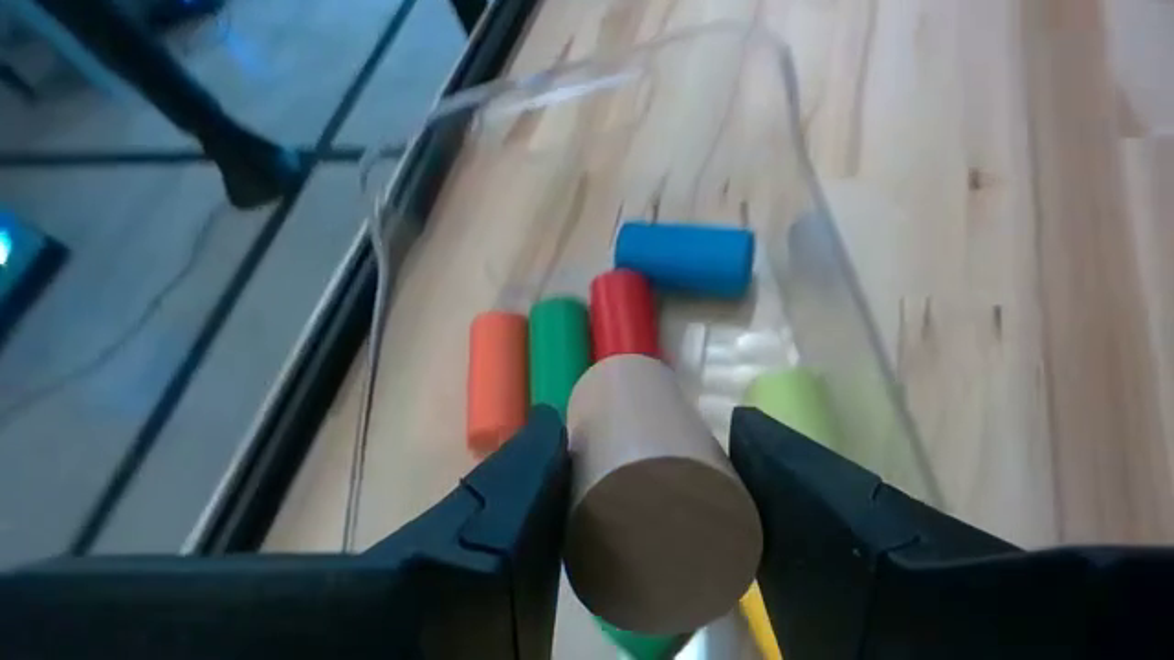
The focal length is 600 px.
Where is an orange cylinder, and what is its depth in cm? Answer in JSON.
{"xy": [499, 373], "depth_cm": 26.3}
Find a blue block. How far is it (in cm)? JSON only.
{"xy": [694, 257], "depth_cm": 27.0}
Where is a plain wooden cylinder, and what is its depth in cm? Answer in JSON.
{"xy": [663, 550], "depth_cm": 8.6}
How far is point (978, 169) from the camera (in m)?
0.288
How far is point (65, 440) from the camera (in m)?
1.644
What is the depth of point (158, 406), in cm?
161.1
